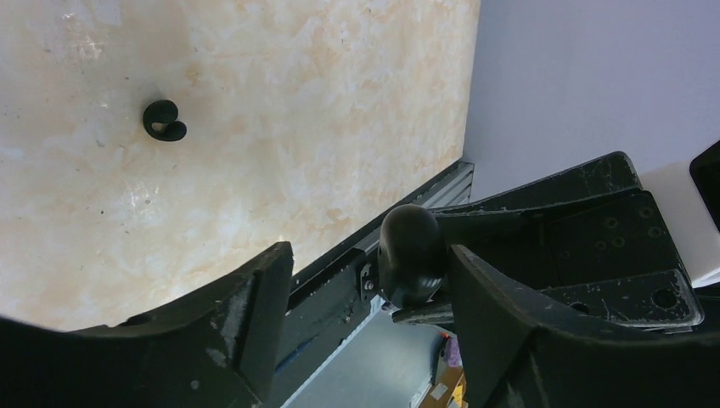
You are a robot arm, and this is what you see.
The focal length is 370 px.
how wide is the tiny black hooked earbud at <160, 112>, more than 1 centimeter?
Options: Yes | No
Yes
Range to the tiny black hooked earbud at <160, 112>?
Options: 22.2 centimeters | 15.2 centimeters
22.2 centimeters
